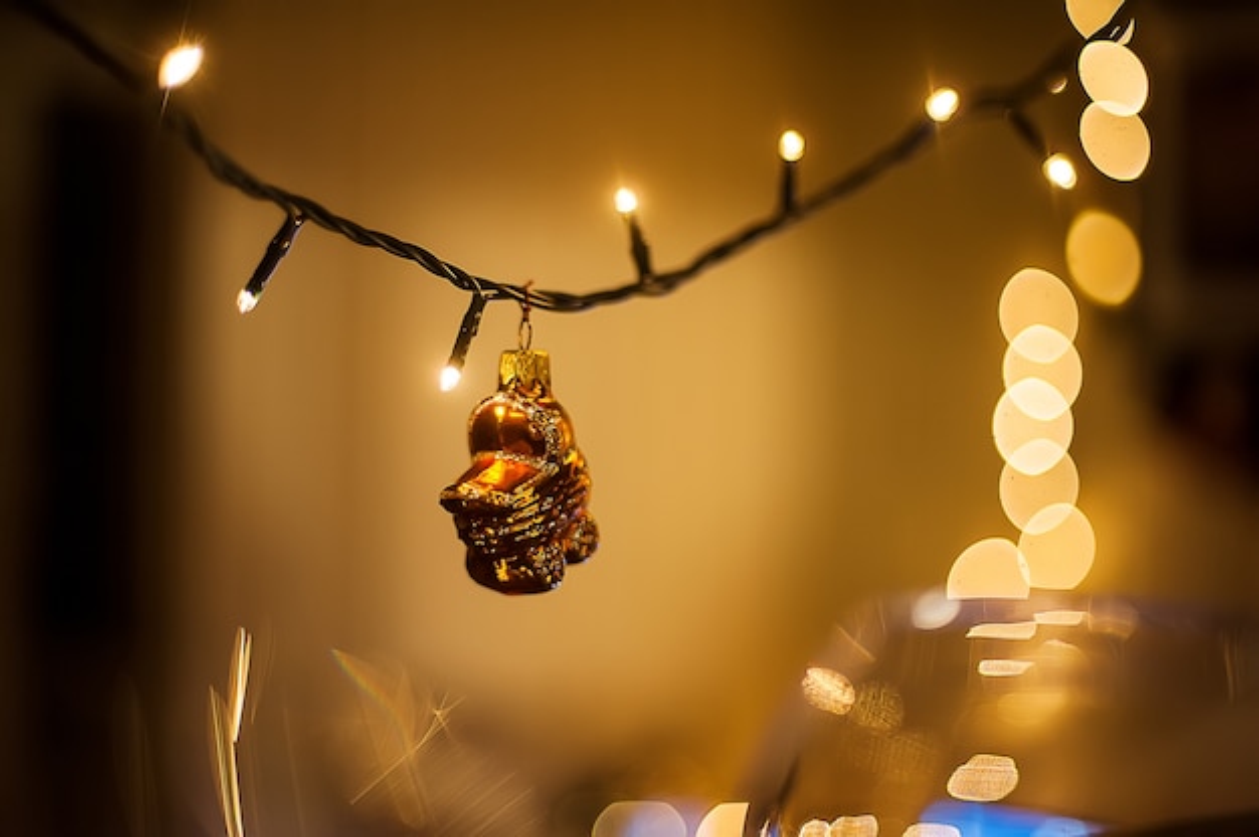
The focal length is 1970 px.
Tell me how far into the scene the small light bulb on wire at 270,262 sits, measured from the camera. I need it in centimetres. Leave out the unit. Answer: 45.2
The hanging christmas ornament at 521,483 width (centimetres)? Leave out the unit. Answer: 3.6
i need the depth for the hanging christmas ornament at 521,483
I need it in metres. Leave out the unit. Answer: 0.483
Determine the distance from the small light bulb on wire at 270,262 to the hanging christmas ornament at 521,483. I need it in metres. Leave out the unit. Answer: 0.082
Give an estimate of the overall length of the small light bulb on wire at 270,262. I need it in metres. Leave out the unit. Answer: 0.026
